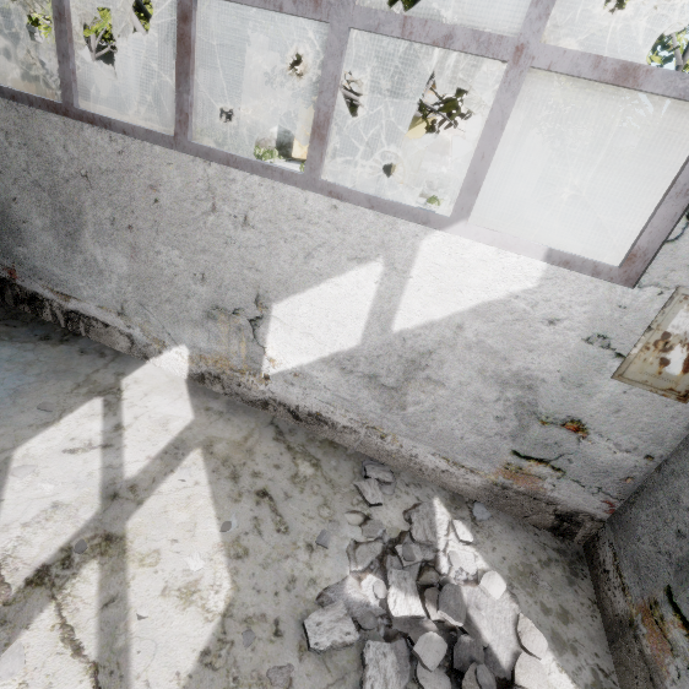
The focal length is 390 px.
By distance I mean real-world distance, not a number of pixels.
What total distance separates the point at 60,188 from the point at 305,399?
3557mm

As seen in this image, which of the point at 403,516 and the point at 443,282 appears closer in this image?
the point at 443,282

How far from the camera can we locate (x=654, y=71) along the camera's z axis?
257 cm

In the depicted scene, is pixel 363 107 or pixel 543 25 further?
pixel 363 107

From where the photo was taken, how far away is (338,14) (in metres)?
2.87

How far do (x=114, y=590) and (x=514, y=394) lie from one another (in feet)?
11.9

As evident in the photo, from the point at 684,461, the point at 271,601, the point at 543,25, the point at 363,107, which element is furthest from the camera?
the point at 363,107

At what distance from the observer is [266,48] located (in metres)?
23.3

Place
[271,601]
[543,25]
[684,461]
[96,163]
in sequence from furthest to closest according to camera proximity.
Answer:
[96,163]
[684,461]
[271,601]
[543,25]

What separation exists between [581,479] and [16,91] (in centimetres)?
685

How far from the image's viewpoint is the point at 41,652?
237cm

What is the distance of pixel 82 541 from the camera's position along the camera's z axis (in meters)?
2.96

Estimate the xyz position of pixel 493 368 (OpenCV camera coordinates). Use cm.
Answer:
(135, 22, 366)

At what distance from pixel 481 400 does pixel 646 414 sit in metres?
1.31

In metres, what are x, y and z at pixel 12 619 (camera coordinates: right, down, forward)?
(-2.18, 1.81, 2.46)

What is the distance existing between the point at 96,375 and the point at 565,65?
526cm

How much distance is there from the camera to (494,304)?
3412 mm

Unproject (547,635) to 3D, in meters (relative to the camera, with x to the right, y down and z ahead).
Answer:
(1.67, 2.41, 3.31)

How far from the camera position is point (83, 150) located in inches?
153

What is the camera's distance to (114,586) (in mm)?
2773

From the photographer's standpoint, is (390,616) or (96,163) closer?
(390,616)

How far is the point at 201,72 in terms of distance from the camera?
26.8 m

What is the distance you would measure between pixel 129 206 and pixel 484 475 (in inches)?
184
